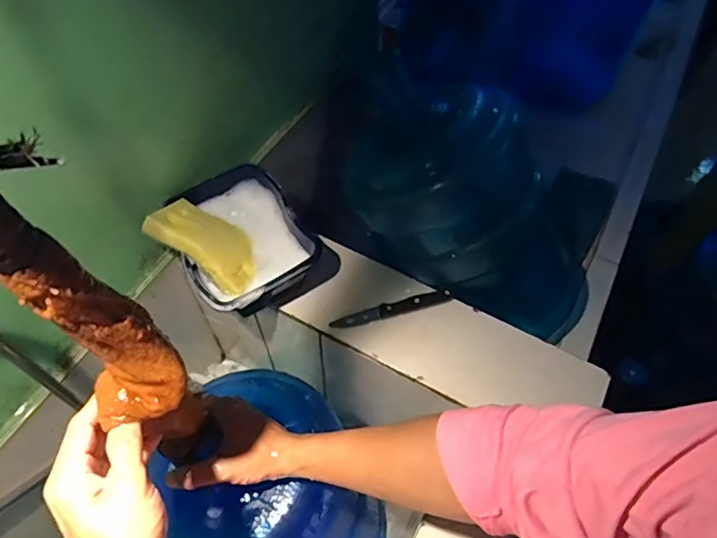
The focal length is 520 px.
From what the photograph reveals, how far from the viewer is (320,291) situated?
0.721 meters

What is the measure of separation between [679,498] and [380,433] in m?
0.239

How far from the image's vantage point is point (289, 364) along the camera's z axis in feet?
3.277

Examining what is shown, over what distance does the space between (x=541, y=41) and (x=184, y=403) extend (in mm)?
1156

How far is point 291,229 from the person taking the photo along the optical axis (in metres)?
0.697

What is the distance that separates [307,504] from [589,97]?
4.232ft

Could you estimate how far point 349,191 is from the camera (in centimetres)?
72.1

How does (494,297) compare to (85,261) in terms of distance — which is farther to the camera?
(494,297)

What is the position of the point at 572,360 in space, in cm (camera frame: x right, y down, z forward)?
(28.1, 12.0, 67.6)

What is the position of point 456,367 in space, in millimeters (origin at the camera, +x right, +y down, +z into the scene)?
(127, 128, 671)

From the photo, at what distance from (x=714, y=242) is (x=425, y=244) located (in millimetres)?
624

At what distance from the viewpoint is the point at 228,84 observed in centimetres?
81.2

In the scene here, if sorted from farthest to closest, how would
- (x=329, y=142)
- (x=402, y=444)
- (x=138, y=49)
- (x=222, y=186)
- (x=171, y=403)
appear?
(x=329, y=142), (x=222, y=186), (x=138, y=49), (x=402, y=444), (x=171, y=403)

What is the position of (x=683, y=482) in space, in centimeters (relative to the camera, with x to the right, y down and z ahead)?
(17.9, 11.8, 28.5)

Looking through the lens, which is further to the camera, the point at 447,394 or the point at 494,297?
the point at 494,297

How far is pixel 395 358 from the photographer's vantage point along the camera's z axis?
671 mm

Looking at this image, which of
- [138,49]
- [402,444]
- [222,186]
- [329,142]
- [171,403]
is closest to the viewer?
[171,403]

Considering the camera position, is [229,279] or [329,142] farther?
[329,142]

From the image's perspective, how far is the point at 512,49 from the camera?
4.071 ft

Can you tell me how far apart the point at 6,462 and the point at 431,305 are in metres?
0.585

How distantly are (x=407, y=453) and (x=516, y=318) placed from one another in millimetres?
443

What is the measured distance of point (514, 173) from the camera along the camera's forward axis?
732 mm

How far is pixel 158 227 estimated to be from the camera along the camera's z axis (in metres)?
0.634
